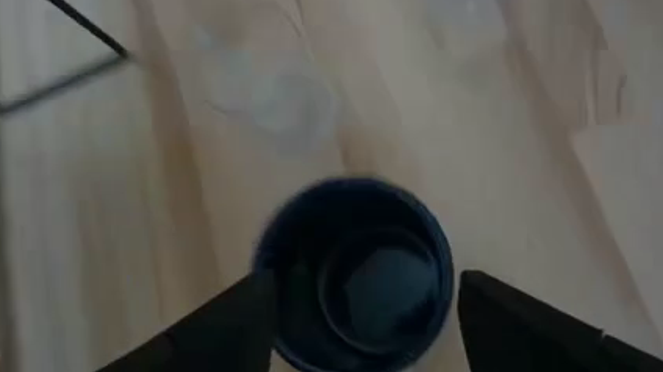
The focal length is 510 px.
Who's farther from the camera here, the point at (380,257) or the point at (119,102)?
A) the point at (119,102)
B) the point at (380,257)
A) the point at (119,102)
Depth estimate for the point at (210,102), please.
A) 833 mm
B) 407 mm
C) 3484 mm
D) 1704 mm
B) 407 mm
The point at (540,103) or the point at (590,338): which one is nearer the camera?
A) the point at (540,103)
B) the point at (590,338)
B) the point at (590,338)
Could you estimate how far the point at (610,113) is from the camera?
A) 197 mm
B) 322 mm
C) 120 mm
B) 322 mm
